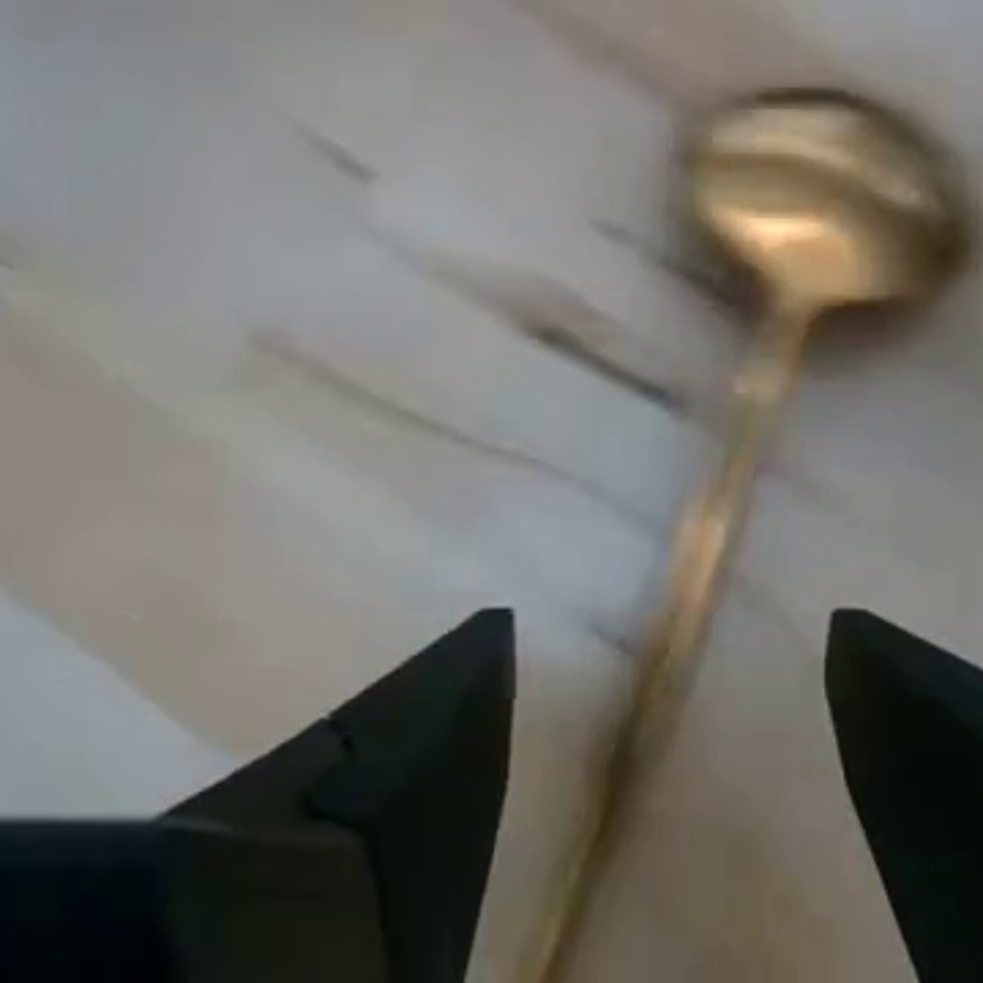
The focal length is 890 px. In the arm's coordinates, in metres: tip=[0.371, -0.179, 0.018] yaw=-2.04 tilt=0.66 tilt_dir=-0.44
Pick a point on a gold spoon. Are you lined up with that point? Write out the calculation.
Gold spoon: pixel (760, 410)
Where the gripper would land if it went straight down: (673, 660)
Offset right in the image ~ 0.014 m
Offset up in the image ~ 0.037 m
Image right, in the arm's axes = (cos(yaw), sin(yaw)) = (cos(-2.04), sin(-2.04)) = (-0.452, -0.892)
Image up, in the arm's axes = (-sin(yaw), cos(yaw)) = (0.892, -0.452)
Move = offset right * image right + offset up * image up = 0.014 * (-0.452, -0.892) + 0.037 * (0.892, -0.452) = (0.027, -0.029) m
New position = tip + move = (0.371, -0.179) + (0.027, -0.029) = (0.398, -0.208) m
Length of the move = sqrt(0.027**2 + (-0.029)**2) = 0.040 m
Lined up (within 0.02 m)? 0.040 >= 0.02, so no
